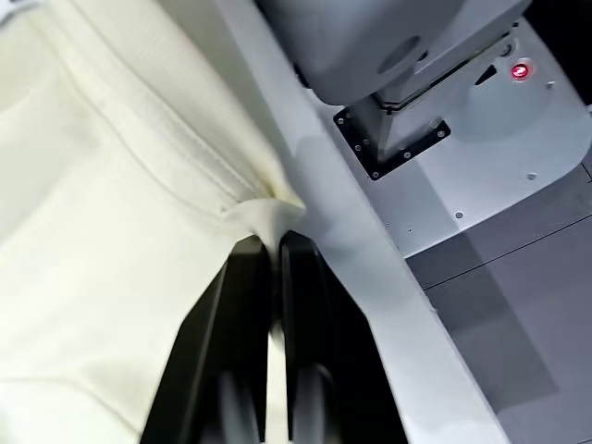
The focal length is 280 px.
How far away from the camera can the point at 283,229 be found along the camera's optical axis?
0.268ft

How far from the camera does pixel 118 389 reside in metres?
0.129

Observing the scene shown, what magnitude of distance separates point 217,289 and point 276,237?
0.022m

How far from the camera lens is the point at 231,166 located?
0.285 feet

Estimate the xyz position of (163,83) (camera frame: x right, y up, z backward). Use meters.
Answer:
(-0.040, 0.046, -0.086)

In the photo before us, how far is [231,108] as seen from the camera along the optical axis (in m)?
0.087

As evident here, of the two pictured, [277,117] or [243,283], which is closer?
[243,283]

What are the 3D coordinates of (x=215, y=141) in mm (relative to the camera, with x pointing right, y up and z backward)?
(-25, 29, -87)

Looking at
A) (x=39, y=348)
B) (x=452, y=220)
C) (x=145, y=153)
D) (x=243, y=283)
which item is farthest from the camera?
(x=452, y=220)

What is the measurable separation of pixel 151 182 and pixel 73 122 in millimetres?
41

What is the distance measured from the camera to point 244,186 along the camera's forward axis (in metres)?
0.088

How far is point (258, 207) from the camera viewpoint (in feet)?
0.261

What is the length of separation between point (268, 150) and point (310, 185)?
0.023 metres

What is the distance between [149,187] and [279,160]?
1.96 inches

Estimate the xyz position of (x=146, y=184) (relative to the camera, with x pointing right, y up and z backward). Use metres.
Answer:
(-0.054, 0.018, -0.103)

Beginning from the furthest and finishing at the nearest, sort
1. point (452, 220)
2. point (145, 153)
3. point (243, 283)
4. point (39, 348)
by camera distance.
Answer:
1. point (452, 220)
2. point (39, 348)
3. point (145, 153)
4. point (243, 283)

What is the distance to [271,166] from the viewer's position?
0.088 m

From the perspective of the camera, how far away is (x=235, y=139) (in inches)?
3.48

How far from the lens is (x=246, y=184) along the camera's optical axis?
0.287 feet

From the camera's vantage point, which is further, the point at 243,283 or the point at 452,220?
the point at 452,220

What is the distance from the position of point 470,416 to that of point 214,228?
0.122 metres

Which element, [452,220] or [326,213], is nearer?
[326,213]
